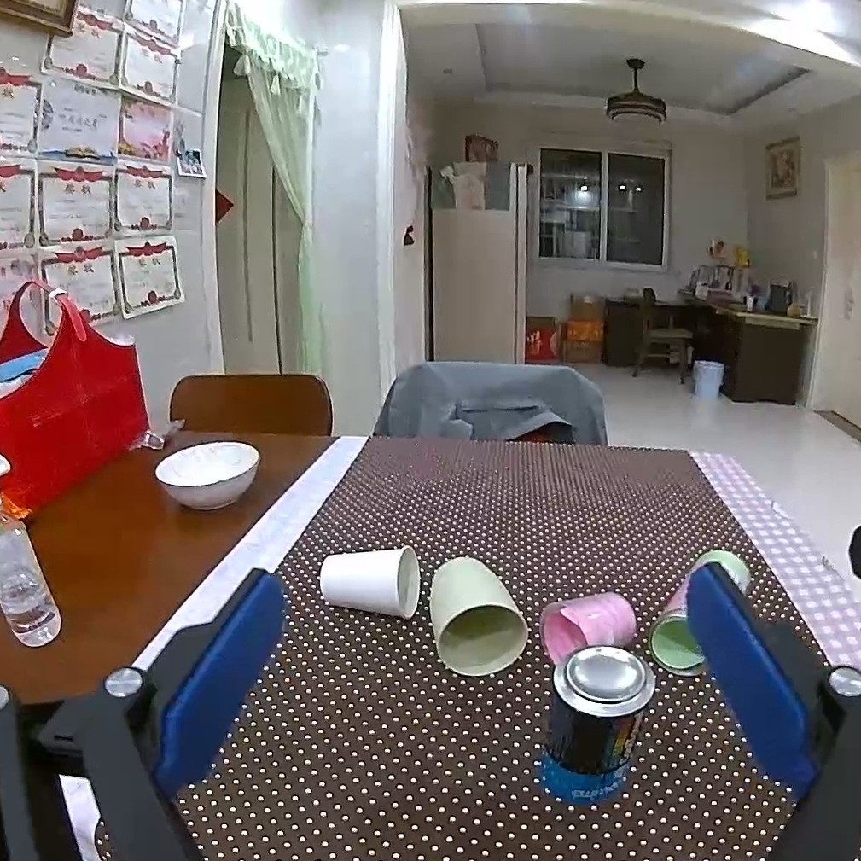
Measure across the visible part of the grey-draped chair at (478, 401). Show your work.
Real size ~ 50.7 cm
Endpoints: (385, 399), (604, 405)
Apparent size = sqrt((604 - 385)**2 + (405 - 399)**2) = 219 px
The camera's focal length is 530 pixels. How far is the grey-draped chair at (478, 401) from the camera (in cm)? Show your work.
Distance = focal length * real size / apparent size = 530 * 50.7 / 219 = 122.7 cm
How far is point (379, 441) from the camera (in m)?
0.979
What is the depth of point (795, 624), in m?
0.458
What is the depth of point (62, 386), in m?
0.703
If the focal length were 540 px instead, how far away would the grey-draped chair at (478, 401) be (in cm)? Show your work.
Distance = focal length * real size / apparent size = 540 * 50.7 / 219 = 125.0 cm
